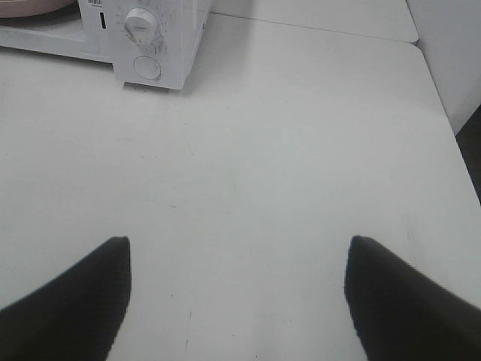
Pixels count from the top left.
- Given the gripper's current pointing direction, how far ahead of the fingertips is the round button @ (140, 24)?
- 35.8 cm
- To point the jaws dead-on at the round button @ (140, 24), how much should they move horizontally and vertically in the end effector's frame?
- 10.5 cm to the left, then 6.9 cm up
